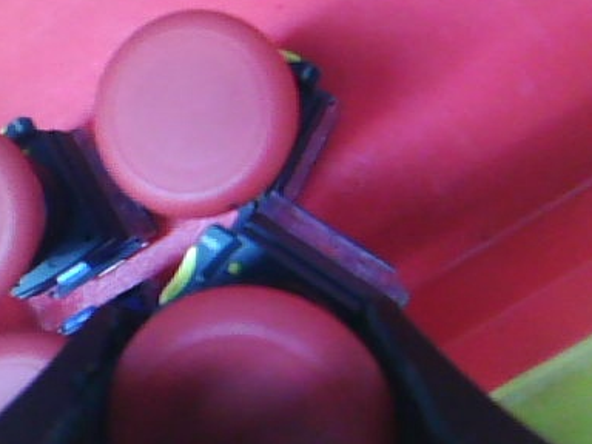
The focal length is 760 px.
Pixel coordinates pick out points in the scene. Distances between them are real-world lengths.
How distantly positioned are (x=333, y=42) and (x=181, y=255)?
2.83 inches

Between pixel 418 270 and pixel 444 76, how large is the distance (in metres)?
0.051

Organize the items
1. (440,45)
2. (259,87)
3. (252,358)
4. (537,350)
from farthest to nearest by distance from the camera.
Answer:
1. (440,45)
2. (537,350)
3. (259,87)
4. (252,358)

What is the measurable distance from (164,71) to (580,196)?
4.52 inches

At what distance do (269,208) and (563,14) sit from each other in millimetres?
112

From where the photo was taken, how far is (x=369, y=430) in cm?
9.1

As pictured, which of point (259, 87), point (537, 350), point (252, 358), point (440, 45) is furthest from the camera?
point (440, 45)

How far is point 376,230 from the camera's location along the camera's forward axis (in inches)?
8.03

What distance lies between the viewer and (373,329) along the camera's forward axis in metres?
0.105

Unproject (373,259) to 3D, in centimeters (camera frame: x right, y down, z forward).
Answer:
(1.3, 0.6, 12.9)

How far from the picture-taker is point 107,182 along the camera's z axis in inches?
7.52

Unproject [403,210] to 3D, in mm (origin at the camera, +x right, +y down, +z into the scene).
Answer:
(28, -3, 203)

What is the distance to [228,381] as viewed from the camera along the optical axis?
90 mm

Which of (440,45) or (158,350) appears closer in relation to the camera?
(158,350)

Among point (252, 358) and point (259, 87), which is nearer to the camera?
point (252, 358)

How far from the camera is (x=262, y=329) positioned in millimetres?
90

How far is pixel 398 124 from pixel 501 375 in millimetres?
68

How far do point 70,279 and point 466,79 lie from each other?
0.113 metres

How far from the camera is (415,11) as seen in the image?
20.1 cm

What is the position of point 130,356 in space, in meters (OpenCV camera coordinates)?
(-0.020, 0.017, 0.094)

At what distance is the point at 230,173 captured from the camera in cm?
13.2

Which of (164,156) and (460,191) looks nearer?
(164,156)

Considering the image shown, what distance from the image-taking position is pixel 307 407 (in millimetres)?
89
